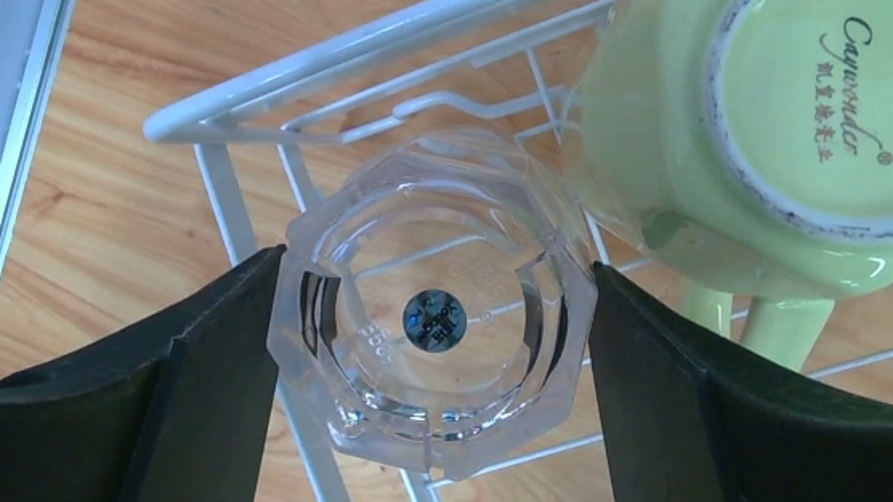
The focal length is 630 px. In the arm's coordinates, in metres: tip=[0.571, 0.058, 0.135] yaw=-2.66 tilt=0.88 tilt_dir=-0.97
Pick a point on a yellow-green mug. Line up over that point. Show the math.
Yellow-green mug: pixel (755, 117)
Spot straight below the gripper: (439, 274)
Error right in the image ~ 0.056 m
Error up in the image ~ 0.032 m
Image right, in the arm's axes = (cos(yaw), sin(yaw)) = (cos(-2.66), sin(-2.66)) = (-0.886, -0.463)
Image up, in the arm's axes = (-sin(yaw), cos(yaw)) = (0.463, -0.886)
Move = error right * image right + error up * image up = 0.056 * (-0.886, -0.463) + 0.032 * (0.463, -0.886) = (-0.035, -0.054) m
Target = tip + move = (0.571, 0.058) + (-0.035, -0.054) = (0.536, 0.004) m
Length of the move = sqrt((-0.035)**2 + (-0.054)**2) = 0.064 m
Already lined up (within 0.02 m)? 0.064 >= 0.02, so no
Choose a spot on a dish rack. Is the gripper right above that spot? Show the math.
Dish rack: pixel (366, 58)
Spot straight below the gripper: (439, 274)
Error right in the image ~ -0.009 m
Error up in the image ~ 0.044 m
Image right, in the arm's axes = (cos(yaw), sin(yaw)) = (cos(-2.66), sin(-2.66)) = (-0.886, -0.463)
Image up, in the arm's axes = (-sin(yaw), cos(yaw)) = (0.463, -0.886)
Move = error right * image right + error up * image up = -0.009 * (-0.886, -0.463) + 0.044 * (0.463, -0.886) = (0.028, -0.035) m
Target = tip + move = (0.571, 0.058) + (0.028, -0.035) = (0.599, 0.023) m
Length of the move = sqrt(0.028**2 + (-0.035)**2) = 0.045 m
Lined up (within 0.02 m)? 0.045 >= 0.02, so no
